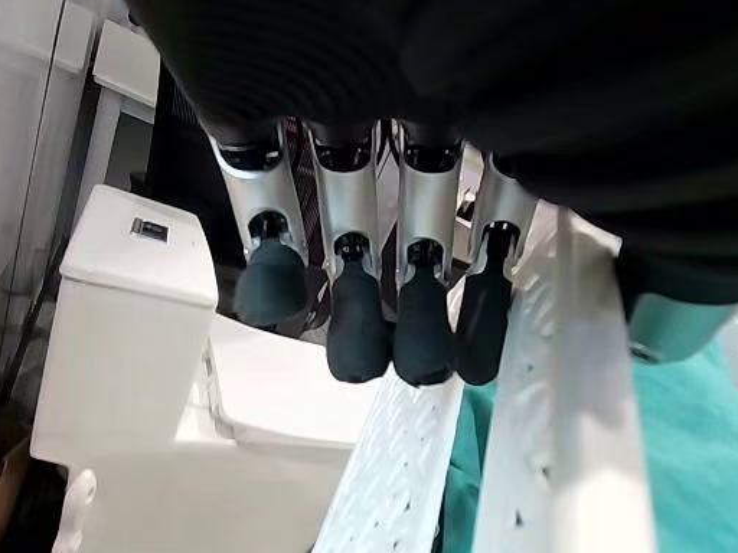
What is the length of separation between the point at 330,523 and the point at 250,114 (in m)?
0.114

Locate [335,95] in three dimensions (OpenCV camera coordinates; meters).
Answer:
(-0.005, -0.028, 0.074)

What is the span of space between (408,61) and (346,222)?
2.23 inches

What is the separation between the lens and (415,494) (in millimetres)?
97

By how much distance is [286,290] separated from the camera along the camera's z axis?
10.6cm

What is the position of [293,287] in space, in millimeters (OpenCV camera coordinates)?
(-18, 3, 107)

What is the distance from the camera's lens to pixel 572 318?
0.247 feet

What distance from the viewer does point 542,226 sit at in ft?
0.363

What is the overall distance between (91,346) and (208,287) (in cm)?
13.8

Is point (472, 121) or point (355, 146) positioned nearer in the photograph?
point (472, 121)

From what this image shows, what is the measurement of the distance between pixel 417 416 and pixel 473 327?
33 millimetres

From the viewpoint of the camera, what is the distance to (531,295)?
92 mm

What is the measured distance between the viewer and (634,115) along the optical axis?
5.2 cm

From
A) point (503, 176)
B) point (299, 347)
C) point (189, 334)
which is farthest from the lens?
point (299, 347)

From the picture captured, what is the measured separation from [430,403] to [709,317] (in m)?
0.065

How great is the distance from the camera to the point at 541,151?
6.2cm

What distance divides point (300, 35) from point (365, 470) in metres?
0.110

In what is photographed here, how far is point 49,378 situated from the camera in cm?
51.7

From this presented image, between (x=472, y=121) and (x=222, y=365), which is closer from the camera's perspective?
(x=472, y=121)

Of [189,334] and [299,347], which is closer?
[189,334]

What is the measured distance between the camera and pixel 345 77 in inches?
2.77

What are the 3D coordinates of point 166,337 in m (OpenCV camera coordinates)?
(-0.240, 0.074, 0.546)

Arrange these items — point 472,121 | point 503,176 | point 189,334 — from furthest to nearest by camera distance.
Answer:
point 189,334
point 503,176
point 472,121
